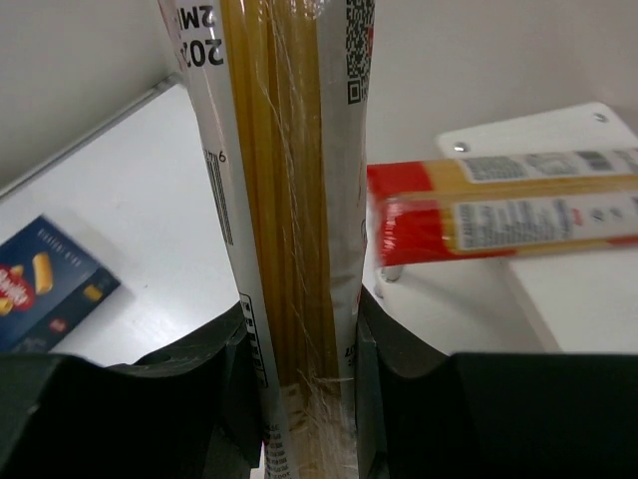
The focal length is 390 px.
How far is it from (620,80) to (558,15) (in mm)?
86

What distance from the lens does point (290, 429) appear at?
0.365 ft

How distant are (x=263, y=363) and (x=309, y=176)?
0.047m

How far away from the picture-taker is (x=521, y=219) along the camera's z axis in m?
0.286

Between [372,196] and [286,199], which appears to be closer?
[286,199]

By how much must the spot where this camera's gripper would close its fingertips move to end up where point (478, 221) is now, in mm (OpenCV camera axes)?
(114, -30, 131)

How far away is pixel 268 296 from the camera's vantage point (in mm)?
95

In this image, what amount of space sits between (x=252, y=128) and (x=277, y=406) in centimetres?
7.5

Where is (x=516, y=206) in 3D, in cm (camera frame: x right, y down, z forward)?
(14.0, -2.3, 28.8)

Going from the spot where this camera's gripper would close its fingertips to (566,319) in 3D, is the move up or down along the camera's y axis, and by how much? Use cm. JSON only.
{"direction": "down", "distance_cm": 4.0}

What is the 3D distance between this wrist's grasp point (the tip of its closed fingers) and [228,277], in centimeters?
51.6

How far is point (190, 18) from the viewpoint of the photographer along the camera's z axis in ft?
0.233

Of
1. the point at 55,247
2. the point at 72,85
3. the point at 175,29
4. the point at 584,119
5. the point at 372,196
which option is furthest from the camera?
the point at 72,85

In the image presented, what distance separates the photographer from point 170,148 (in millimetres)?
752

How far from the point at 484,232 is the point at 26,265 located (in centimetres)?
59.3

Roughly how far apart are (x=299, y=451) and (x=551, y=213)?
0.858 feet

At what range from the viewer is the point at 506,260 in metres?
0.298

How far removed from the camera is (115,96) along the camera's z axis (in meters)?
0.805

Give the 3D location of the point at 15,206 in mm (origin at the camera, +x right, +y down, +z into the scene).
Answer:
(-538, -53, 665)

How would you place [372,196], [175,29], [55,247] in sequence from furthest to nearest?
[55,247], [372,196], [175,29]

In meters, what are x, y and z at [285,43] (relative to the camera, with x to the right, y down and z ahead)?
(-0.008, -0.037, 0.074)

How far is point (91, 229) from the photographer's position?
657 millimetres

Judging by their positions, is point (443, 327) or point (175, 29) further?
point (443, 327)

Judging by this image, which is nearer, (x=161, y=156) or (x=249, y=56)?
(x=249, y=56)

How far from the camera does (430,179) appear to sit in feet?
0.959

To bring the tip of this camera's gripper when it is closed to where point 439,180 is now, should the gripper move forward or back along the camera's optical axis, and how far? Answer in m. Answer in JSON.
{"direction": "forward", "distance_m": 0.143}

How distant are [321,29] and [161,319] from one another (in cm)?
60.3
